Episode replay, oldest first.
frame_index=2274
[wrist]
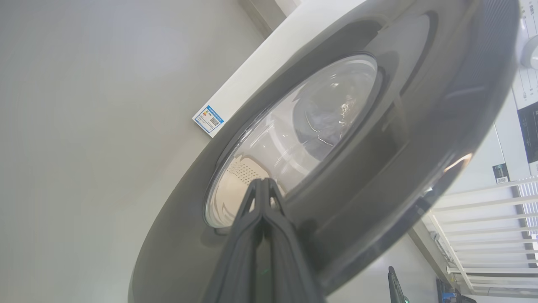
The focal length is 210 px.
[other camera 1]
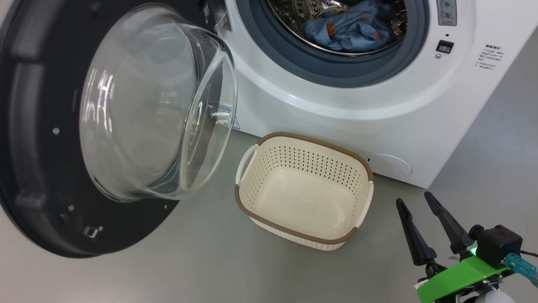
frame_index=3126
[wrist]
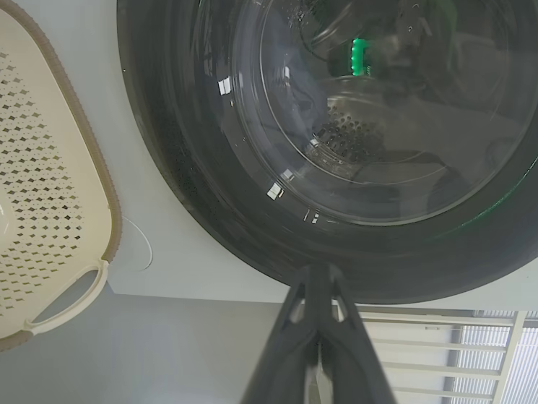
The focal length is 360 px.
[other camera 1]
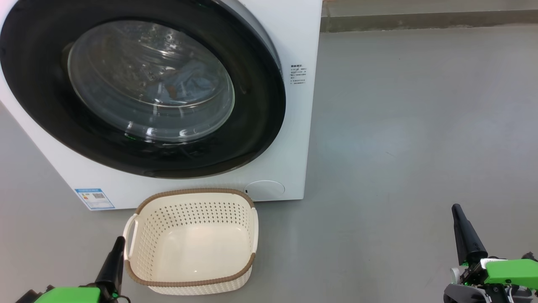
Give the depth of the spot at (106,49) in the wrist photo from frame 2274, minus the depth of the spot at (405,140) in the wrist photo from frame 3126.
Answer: 23.2 cm.
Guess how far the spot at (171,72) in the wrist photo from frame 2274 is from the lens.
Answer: Roughly 70.0 cm.
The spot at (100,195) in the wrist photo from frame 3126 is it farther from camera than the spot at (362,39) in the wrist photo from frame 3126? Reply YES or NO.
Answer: YES.
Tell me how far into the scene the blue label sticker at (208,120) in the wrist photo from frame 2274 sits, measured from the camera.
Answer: Roughly 67.2 cm.
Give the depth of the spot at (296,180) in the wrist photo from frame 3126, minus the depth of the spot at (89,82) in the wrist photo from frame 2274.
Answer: -13.5 cm.
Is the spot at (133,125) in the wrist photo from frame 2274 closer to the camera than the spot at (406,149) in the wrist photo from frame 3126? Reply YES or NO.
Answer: NO.
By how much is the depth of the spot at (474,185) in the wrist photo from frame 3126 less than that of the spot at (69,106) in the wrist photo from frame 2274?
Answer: 15.6 cm.
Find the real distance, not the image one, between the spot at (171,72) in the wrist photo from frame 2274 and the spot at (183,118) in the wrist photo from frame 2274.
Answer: Roughly 17.3 cm.
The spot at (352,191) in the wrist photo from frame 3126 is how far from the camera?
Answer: Roughly 39.0 cm.
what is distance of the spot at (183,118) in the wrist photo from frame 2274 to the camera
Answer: Roughly 67.5 cm.
